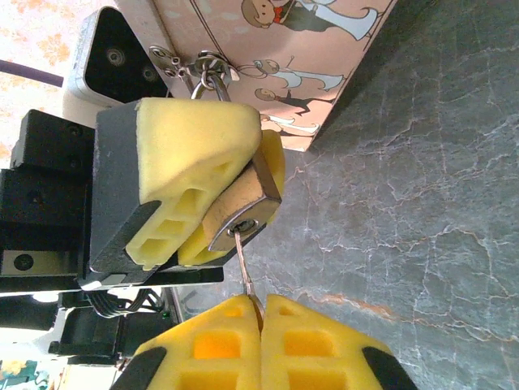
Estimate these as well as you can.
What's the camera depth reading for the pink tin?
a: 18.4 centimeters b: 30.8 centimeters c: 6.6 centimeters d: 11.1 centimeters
d
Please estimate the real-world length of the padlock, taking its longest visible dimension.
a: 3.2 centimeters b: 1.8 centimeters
a
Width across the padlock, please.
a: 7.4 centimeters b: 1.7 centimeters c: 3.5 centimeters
b
